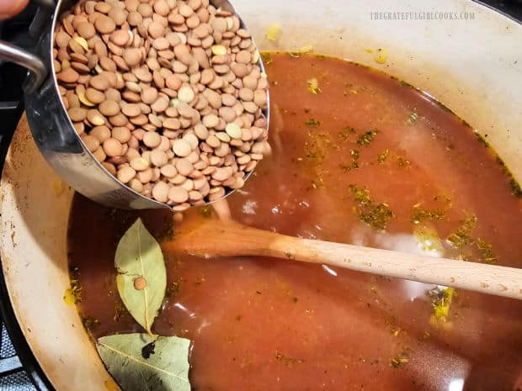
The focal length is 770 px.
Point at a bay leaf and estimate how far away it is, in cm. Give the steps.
Pixel: (143, 270)
Endpoints: (135, 220), (149, 333)
Apparent span = √((149 - 135)² + (333 - 220)²) = 114 px
True span ≈ 6.0 cm
Depth = focal length × true span / apparent span = 770 × 6.0 / 114 = 40.5 cm
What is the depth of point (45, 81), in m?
0.326
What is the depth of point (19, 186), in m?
0.380
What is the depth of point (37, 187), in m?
0.397
